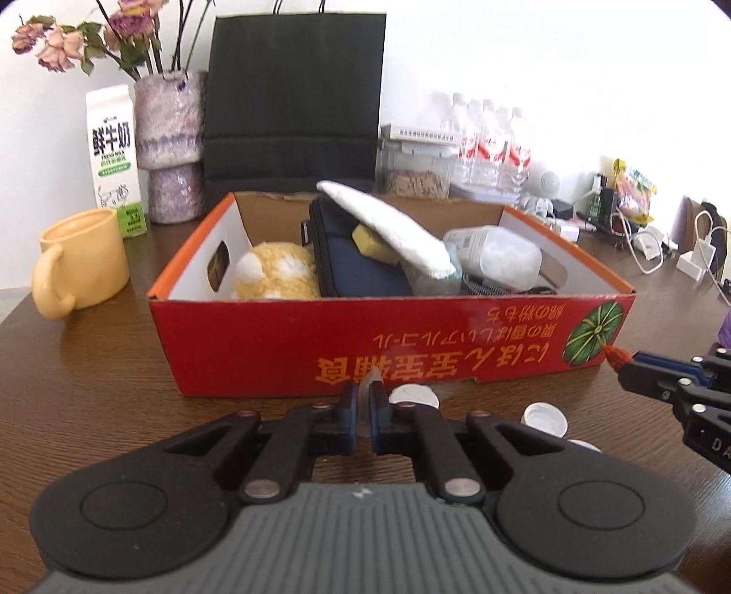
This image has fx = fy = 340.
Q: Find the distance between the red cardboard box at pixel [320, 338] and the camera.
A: That's 17 cm.
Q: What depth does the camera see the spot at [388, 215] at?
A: The camera is 23 cm from the spot at [388, 215].
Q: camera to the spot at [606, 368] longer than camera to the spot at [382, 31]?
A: nope
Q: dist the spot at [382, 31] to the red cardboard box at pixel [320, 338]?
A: My estimate is 45 cm.
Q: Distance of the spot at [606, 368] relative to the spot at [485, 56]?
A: ~59 cm
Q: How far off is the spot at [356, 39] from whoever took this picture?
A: I'd estimate 37 cm.
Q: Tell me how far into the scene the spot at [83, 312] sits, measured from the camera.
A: 25 cm, roughly.
